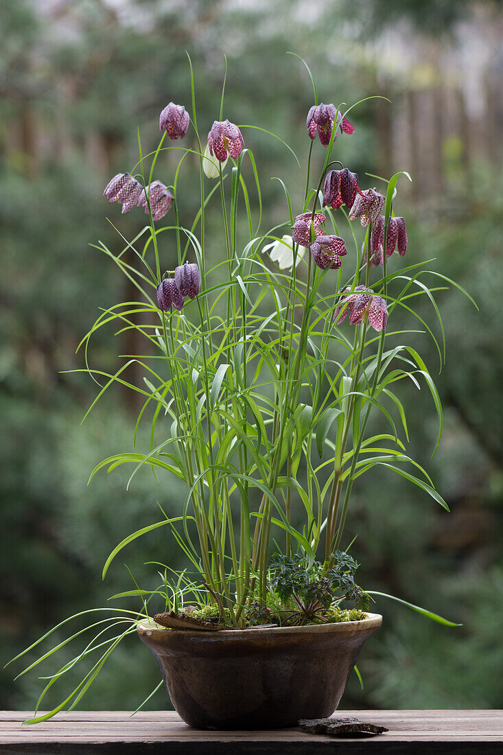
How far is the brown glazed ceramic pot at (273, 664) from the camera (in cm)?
185.9
